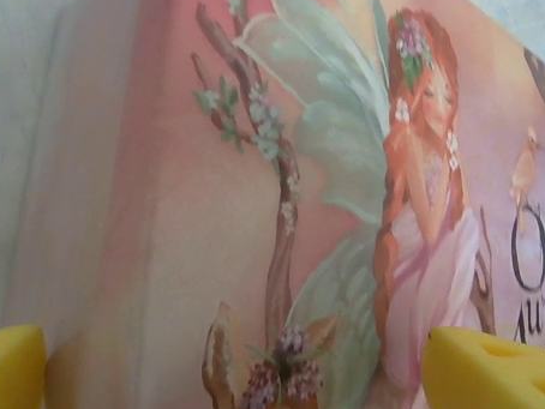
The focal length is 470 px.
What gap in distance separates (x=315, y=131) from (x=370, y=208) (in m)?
0.02

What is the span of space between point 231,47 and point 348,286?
0.164 ft

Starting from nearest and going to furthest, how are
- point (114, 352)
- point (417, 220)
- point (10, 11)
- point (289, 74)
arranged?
point (114, 352) < point (289, 74) < point (417, 220) < point (10, 11)

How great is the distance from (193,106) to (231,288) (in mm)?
29

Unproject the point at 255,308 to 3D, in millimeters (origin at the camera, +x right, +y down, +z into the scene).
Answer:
(-3, 17, 78)

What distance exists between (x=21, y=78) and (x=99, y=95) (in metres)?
0.06

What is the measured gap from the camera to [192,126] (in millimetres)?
73

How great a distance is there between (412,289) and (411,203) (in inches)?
0.76

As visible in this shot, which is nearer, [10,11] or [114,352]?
[114,352]

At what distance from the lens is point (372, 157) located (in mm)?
102

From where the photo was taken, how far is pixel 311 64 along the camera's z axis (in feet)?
0.30

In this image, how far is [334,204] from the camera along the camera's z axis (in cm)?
9.2

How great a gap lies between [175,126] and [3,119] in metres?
0.09

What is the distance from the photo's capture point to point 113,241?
0.234ft

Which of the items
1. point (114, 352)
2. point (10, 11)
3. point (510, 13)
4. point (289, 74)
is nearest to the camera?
point (114, 352)

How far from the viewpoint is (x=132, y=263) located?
6.7 centimetres

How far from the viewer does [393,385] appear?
0.10 m

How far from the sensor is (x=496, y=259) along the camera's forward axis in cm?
14.1

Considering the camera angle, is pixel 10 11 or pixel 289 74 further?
pixel 10 11

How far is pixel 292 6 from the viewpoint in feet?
0.30

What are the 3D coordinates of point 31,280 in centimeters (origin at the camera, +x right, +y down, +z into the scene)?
(-5.7, 1.8, 10.9)

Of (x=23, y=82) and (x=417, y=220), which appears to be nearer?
(x=417, y=220)

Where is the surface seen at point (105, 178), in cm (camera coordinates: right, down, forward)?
(-2.9, -0.5, 7.9)
